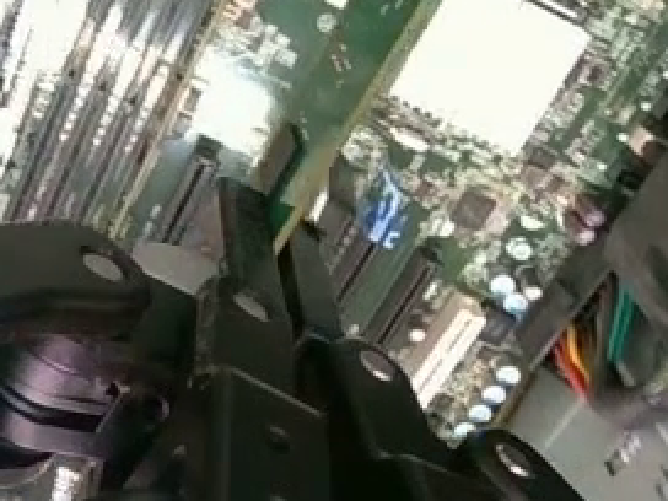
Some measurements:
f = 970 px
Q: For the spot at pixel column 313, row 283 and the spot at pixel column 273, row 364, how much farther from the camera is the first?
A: 3.2 cm
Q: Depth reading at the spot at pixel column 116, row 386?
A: 11.1 cm
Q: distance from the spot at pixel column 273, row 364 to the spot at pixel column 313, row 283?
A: 3.4 cm
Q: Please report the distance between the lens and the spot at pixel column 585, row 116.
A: 31.8 cm
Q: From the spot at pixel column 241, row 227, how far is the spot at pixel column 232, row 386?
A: 5.3 cm
